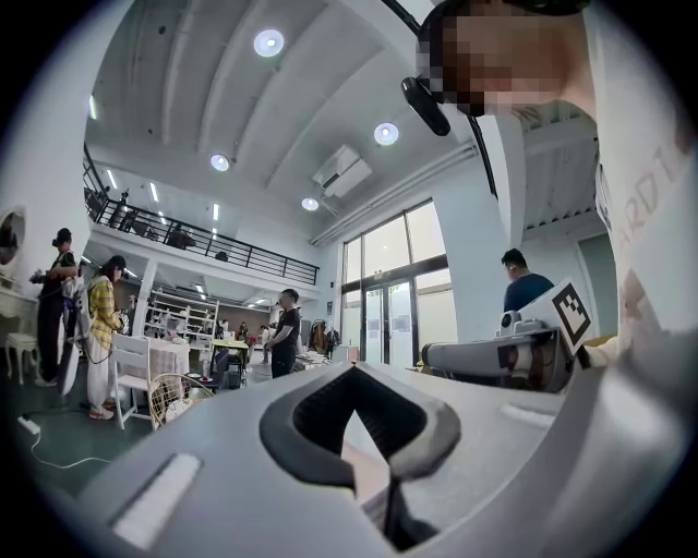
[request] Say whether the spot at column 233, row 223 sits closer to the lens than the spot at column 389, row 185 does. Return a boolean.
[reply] false
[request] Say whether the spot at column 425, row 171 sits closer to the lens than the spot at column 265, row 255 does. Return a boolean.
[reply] true
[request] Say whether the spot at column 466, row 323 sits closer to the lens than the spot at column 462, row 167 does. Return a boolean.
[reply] true
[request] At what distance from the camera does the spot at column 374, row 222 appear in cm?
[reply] 475 centimetres
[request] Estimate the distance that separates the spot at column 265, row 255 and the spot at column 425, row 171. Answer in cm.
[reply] 506 centimetres
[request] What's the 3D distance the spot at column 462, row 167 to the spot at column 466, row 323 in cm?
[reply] 334 centimetres
